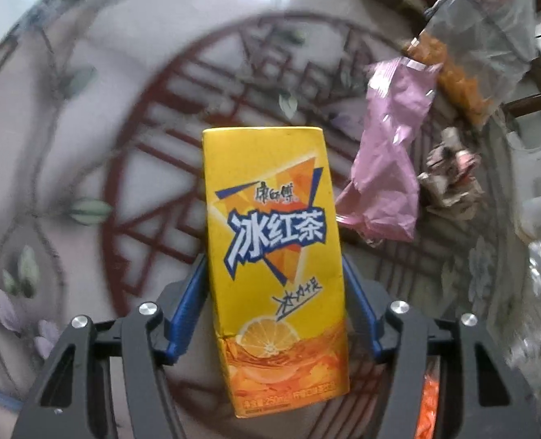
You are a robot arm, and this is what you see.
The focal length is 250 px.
**For this photo, is the spot at pixel x=93, y=301 or the spot at pixel x=444, y=282 closer to the camera? Answer in a sentence.**
Comparing the spot at pixel x=93, y=301 with the spot at pixel x=444, y=282, the nearer to the camera is the spot at pixel x=93, y=301.

**Could you estimate how far the spot at pixel x=337, y=90 is from the camera? Answer in a sentence.**
The image puts the spot at pixel x=337, y=90 at a depth of 179 millimetres.

**From where the camera sits, does the spot at pixel x=185, y=140 lie nearer than the spot at pixel x=405, y=319? (Y/N)**
N

**How far do you reckon the spot at pixel x=444, y=282 is from the spot at pixel x=337, y=90? Answer in a sentence.**
Measured point to point, the spot at pixel x=444, y=282 and the spot at pixel x=337, y=90 are 203 millimetres apart.

**Tell me the distance from the viewpoint to the spot at pixel x=420, y=13. Answer in a sentence.**
The camera sees the spot at pixel x=420, y=13 at a depth of 228 millimetres.

**what depth is the spot at pixel x=270, y=71 at
Answer in a sentence.**
Relative to the camera, the spot at pixel x=270, y=71 sits at a depth of 163 millimetres.

